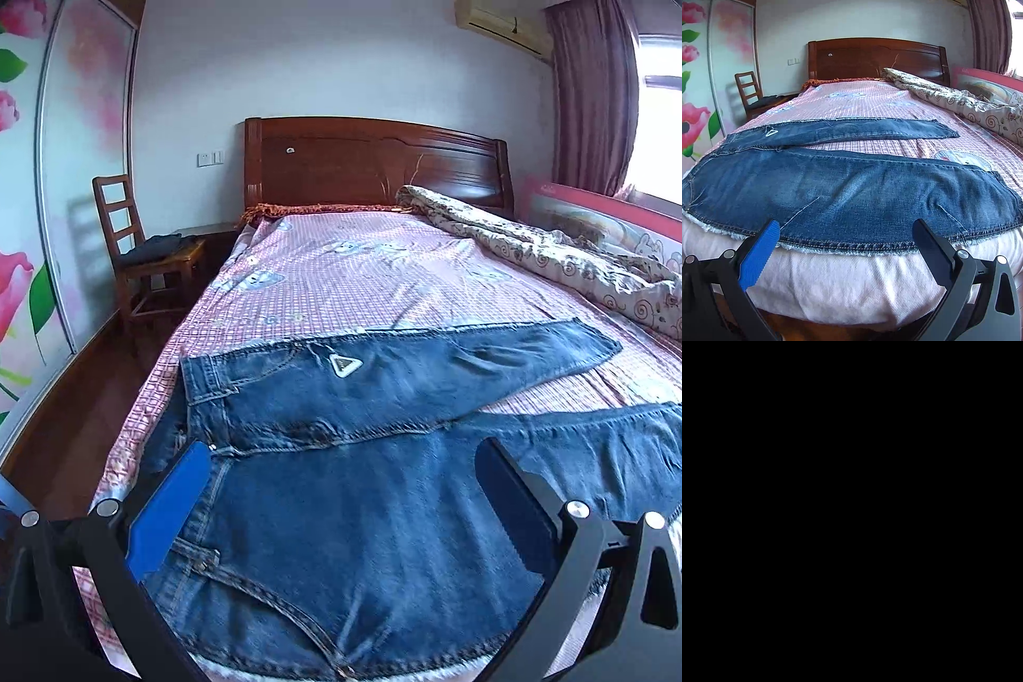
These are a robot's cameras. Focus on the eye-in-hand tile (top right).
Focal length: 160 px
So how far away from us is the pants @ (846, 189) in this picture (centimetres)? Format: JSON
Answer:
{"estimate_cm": 23.5}
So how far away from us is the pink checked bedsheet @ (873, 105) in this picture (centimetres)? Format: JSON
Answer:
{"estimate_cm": 71.8}
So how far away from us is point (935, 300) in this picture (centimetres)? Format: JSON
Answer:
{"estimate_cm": 11.5}
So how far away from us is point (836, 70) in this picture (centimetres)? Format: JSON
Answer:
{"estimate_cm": 163.7}
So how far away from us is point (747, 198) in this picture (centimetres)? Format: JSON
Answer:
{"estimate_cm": 22.0}
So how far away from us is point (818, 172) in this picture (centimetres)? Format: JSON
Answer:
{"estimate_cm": 27.2}
